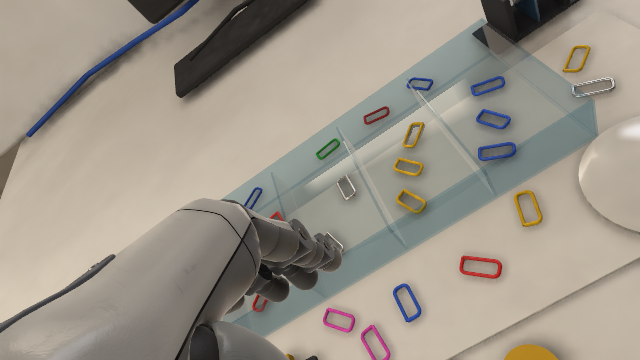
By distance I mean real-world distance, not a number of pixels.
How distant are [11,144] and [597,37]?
5.181 ft

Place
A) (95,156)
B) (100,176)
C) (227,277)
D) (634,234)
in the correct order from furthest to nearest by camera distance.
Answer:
(95,156) → (100,176) → (634,234) → (227,277)

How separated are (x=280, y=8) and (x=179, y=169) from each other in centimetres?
37.0

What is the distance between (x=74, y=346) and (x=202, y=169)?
688 millimetres

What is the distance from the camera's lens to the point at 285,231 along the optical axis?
0.167 m

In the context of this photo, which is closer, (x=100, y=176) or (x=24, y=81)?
(x=100, y=176)

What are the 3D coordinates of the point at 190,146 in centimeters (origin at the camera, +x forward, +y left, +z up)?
(80.2, 24.2, 6.3)

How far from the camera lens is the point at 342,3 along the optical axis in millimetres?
789

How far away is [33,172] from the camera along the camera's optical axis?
117.7 centimetres

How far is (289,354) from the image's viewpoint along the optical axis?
44.2 centimetres

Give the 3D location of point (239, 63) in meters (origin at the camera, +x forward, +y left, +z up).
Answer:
(0.877, 0.164, 0.238)

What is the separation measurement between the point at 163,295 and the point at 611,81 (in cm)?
47.7

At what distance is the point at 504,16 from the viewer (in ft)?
1.625

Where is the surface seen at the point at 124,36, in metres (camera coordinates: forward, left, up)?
(1.251, 0.570, 0.418)

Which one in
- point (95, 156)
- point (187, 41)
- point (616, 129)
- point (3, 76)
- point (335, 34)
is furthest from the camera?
point (3, 76)

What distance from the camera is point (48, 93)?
1.300 metres

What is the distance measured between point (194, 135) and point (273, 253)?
69.8cm

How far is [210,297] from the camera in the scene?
102mm

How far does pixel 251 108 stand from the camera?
0.760m

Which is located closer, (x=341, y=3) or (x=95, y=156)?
(x=341, y=3)

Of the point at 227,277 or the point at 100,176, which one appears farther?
the point at 100,176

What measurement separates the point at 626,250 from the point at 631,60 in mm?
205

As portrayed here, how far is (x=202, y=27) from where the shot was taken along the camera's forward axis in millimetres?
1091
